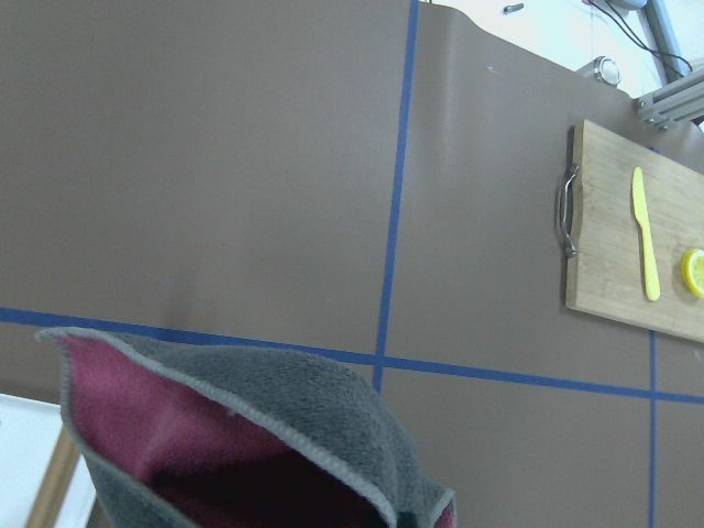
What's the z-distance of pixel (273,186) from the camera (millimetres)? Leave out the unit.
464
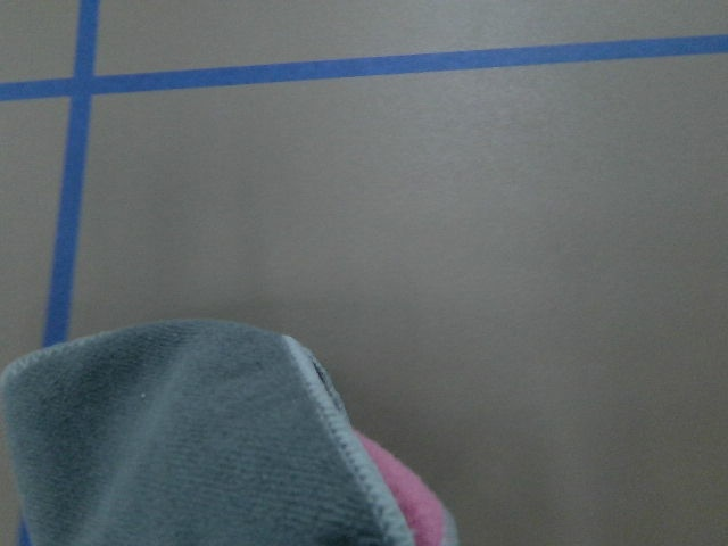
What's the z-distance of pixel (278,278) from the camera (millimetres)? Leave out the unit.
229
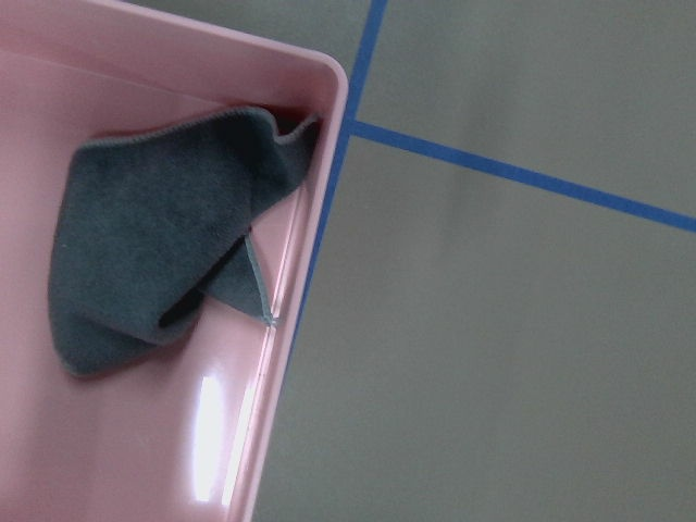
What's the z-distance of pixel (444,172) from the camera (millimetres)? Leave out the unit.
342
